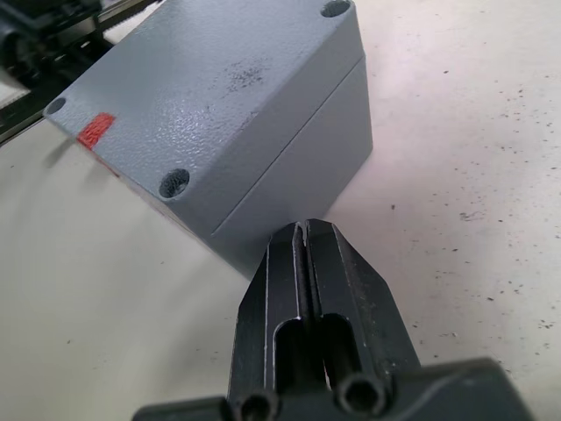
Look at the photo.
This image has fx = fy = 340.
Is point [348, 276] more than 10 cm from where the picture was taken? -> No
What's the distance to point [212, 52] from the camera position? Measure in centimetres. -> Roughly 9.1 cm from the viewpoint.
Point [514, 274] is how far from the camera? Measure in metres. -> Roughly 0.094 m.
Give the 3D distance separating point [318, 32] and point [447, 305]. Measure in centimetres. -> My estimate is 8.0 cm.
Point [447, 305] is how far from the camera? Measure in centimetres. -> It's roughly 9.4 cm from the lens.
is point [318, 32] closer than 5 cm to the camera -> No
